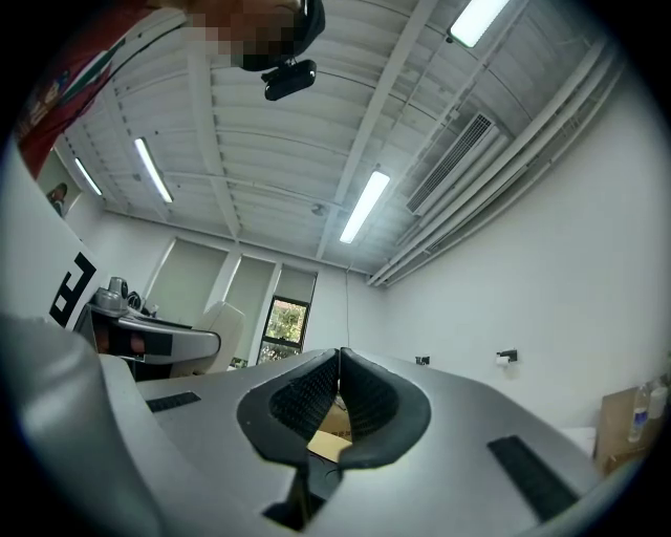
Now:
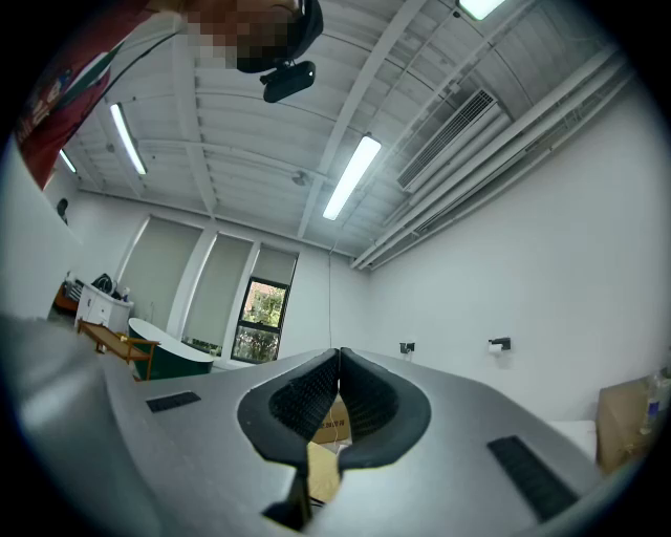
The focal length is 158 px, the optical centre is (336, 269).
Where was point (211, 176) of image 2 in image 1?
[234, 205]
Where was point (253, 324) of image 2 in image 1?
[275, 340]
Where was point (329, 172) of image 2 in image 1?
[344, 202]
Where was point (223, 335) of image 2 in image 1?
[249, 350]
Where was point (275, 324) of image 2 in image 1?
[295, 339]
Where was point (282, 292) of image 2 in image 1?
[302, 308]
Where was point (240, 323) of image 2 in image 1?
[264, 339]
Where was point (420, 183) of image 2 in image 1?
[429, 206]
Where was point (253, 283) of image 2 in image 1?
[275, 301]
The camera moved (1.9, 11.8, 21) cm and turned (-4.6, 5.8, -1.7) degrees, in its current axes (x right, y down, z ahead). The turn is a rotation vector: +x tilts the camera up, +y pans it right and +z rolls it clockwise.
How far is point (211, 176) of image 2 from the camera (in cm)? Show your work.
Same point in image 1: (234, 205)
Lens distortion: too large to triangulate
Depth by eye ≈ 210.8 cm
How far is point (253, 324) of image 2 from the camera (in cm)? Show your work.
Same point in image 1: (275, 340)
Lens distortion: too large to triangulate
Depth by eye ≈ 281.4 cm
